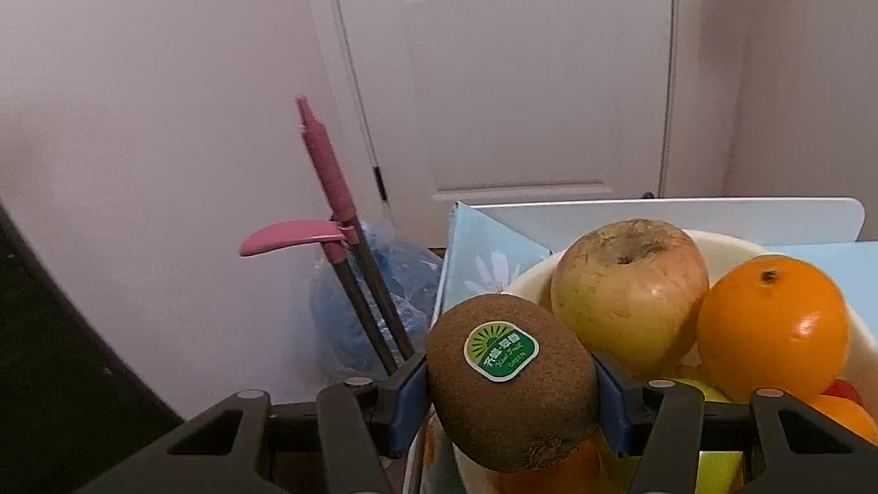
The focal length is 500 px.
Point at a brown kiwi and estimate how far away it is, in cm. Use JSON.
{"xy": [526, 421], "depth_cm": 12.2}
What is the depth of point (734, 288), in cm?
16.2
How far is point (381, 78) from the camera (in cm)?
111.8
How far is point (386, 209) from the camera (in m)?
1.375
